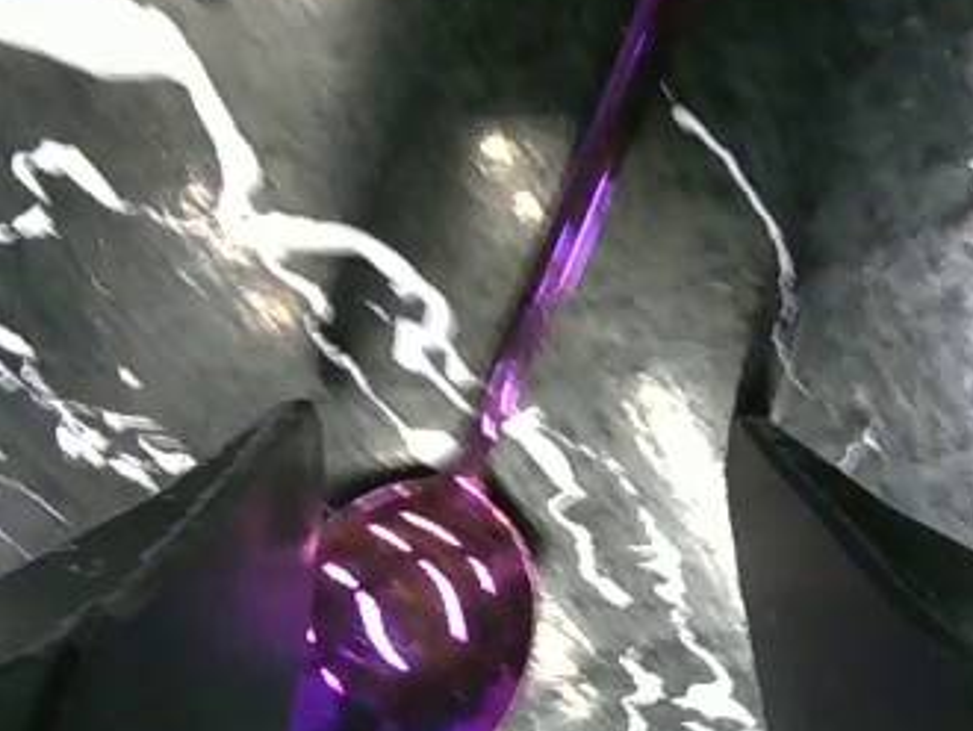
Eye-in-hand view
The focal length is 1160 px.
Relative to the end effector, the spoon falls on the left.
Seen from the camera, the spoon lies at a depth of 168 millimetres.
